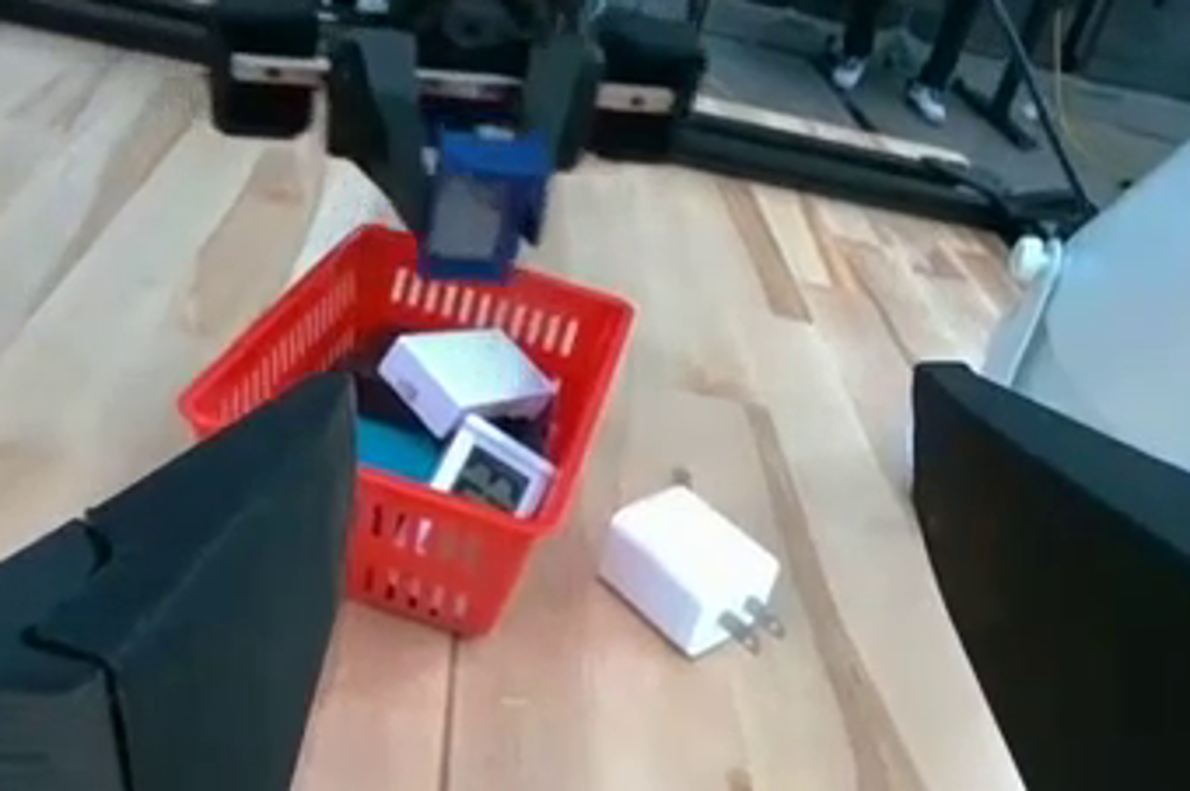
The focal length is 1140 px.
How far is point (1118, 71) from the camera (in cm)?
427.9
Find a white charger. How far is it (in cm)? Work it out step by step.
Position in the image: (684, 565)
Endpoints: (625, 512), (758, 631)
Size in pixels = √((758 − 625)² + (631 − 512)²) = 178 px
Actual size ≈ 5.8 cm
Depth = focal length × actual size / size in pixels = 1140 × 5.8 / 178 = 37.1 cm
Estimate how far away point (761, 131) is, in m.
0.832
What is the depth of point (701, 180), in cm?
76.6
